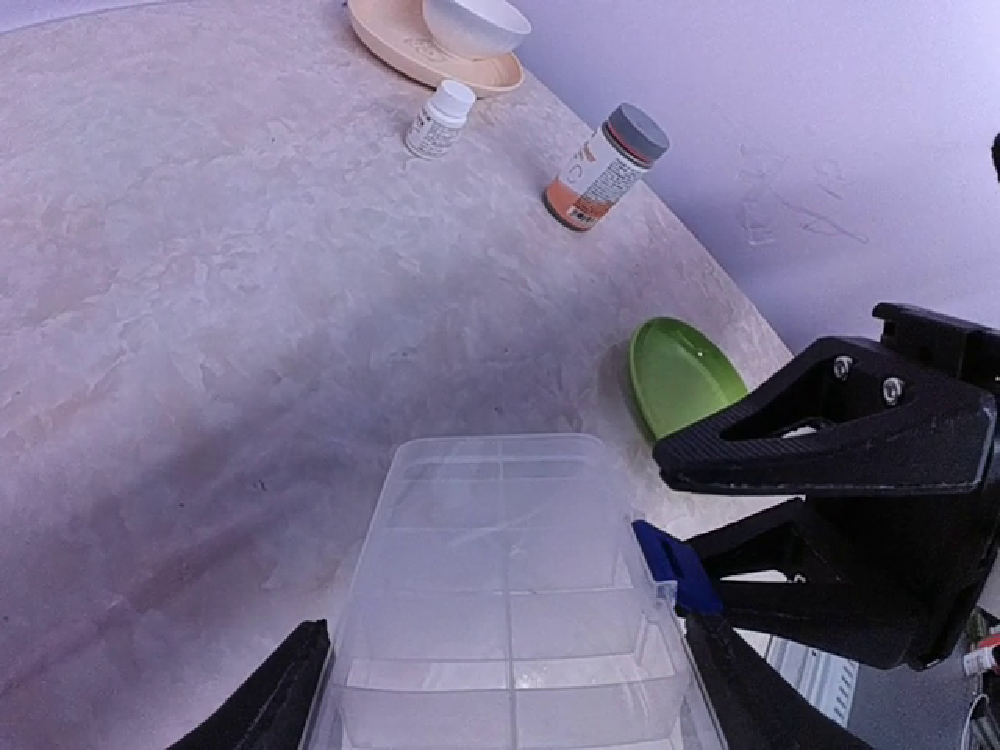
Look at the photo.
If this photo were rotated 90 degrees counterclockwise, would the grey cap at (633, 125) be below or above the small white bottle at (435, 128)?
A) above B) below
A) above
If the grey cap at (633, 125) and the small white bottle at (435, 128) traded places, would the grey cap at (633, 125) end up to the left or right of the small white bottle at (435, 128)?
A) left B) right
A) left
